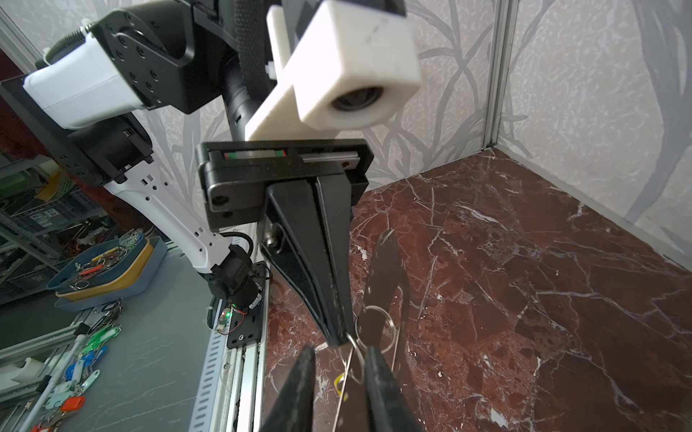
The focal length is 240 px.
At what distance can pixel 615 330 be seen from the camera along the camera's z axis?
13.79 inches

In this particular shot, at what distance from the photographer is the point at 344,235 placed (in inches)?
5.02

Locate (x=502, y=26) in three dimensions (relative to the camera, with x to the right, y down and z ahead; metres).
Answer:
(0.406, -0.442, 0.597)

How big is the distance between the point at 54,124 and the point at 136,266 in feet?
1.697

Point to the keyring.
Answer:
(394, 331)

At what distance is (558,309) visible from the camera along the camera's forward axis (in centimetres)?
38.8

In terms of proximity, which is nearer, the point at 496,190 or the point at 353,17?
the point at 353,17

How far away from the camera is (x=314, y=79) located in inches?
2.75

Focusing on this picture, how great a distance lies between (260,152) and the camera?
12.5cm

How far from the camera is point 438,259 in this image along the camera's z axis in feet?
1.674

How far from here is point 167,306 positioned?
62.5cm

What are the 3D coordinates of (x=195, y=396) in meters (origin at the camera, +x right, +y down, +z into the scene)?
(-0.259, 0.306, 0.443)

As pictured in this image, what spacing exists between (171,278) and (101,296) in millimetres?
168

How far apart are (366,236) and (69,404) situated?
0.696m

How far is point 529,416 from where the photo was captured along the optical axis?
12.30 inches

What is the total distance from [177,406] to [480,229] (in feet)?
2.231

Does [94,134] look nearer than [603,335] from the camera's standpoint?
Yes

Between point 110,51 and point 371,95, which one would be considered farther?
point 110,51
